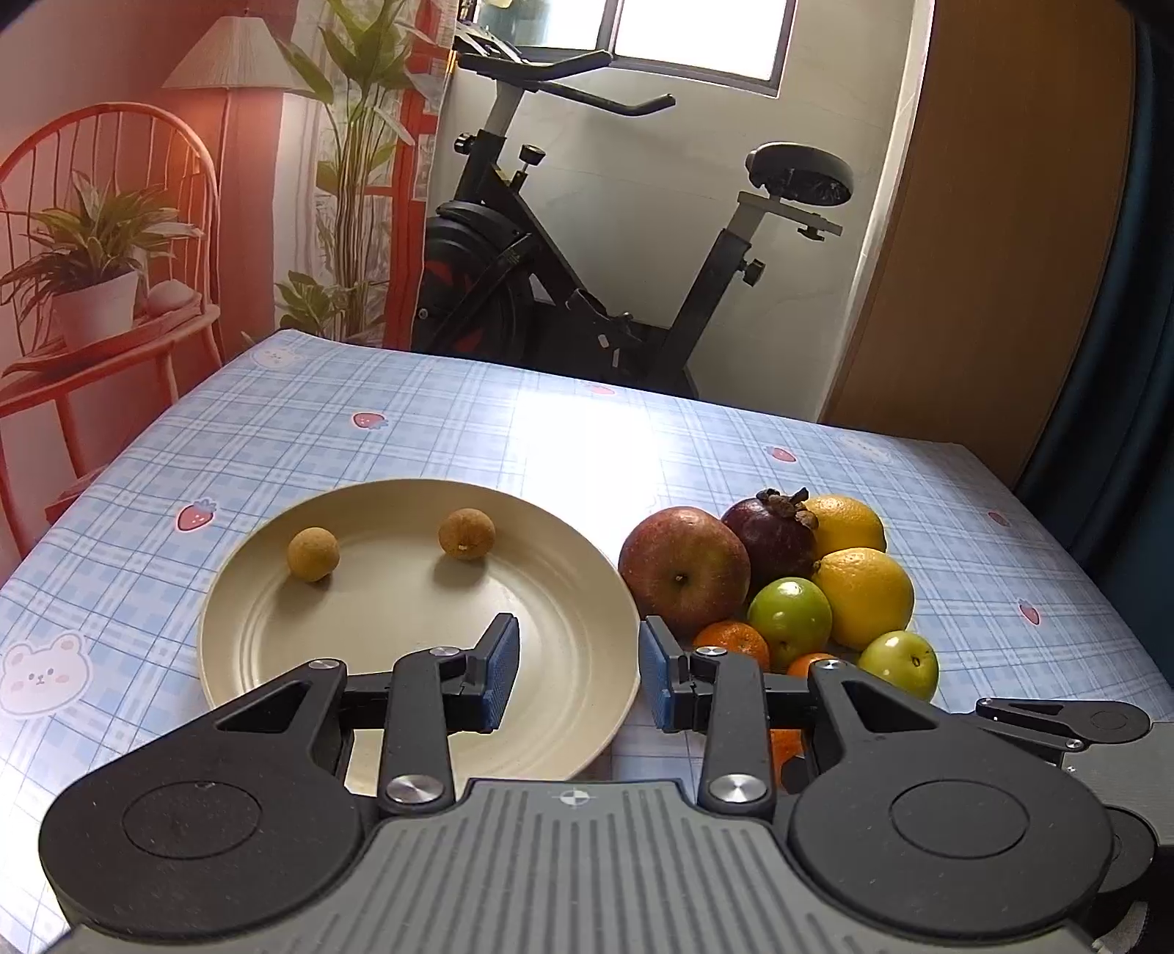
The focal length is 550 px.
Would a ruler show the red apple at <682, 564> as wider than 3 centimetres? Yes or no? Yes.
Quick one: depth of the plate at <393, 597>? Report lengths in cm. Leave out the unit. 25.6
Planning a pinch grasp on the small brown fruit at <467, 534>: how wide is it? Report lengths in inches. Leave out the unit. 1.2
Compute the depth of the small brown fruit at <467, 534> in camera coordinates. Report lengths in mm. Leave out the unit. 273
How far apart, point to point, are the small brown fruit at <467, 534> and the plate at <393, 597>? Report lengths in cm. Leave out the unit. 4.9
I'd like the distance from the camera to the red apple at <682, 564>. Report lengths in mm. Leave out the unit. 249
